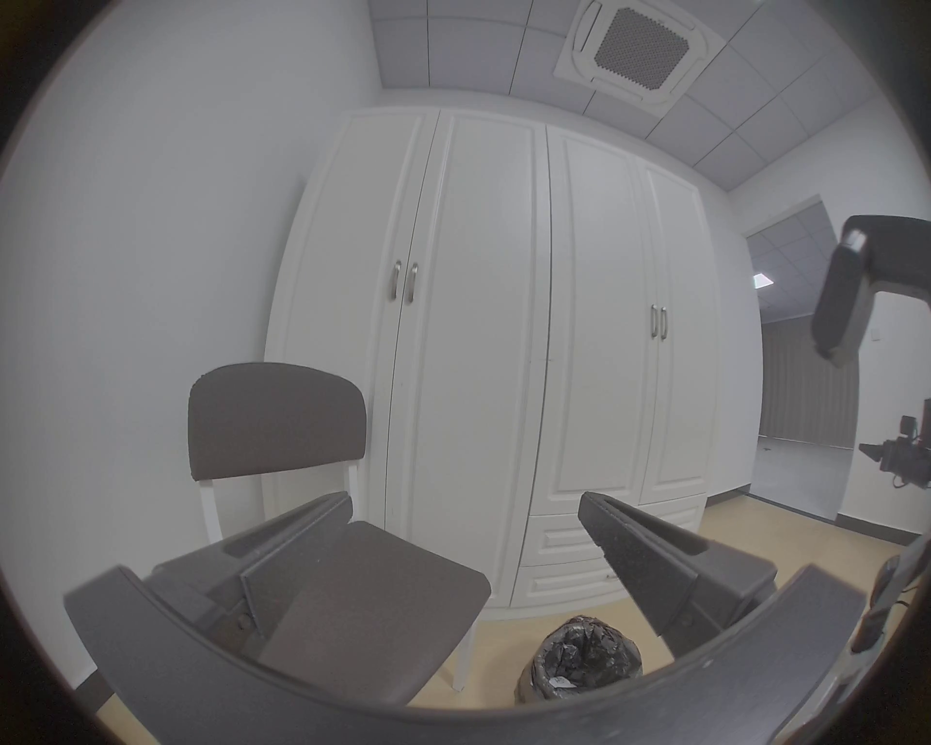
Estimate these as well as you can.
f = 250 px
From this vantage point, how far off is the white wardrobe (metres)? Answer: 0.650
